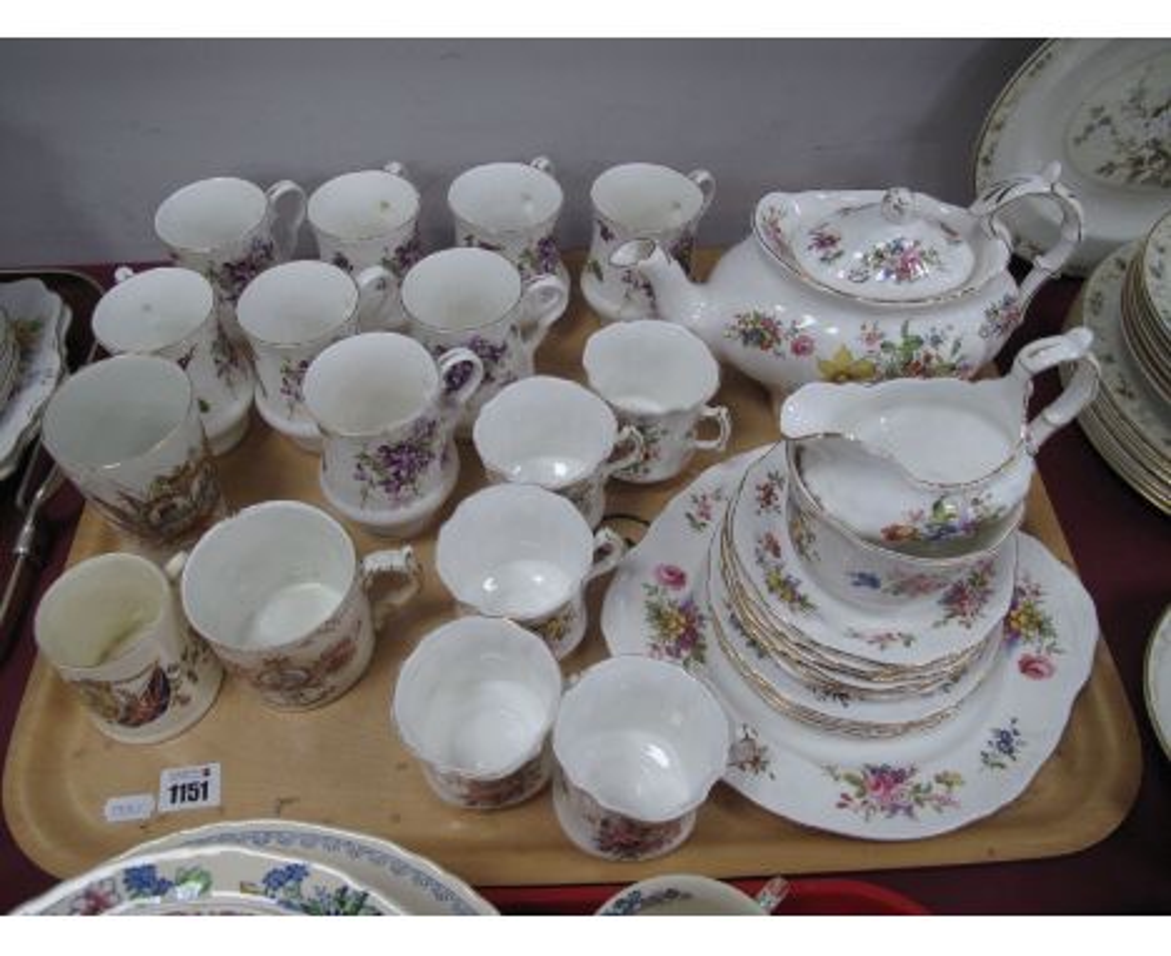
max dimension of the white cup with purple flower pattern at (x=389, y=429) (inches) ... 4.1
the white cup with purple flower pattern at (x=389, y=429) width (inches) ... 2.8
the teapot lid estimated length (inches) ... 4.4
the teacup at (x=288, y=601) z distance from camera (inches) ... 29.8
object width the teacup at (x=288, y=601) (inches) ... 3.7
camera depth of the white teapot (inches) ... 29.2
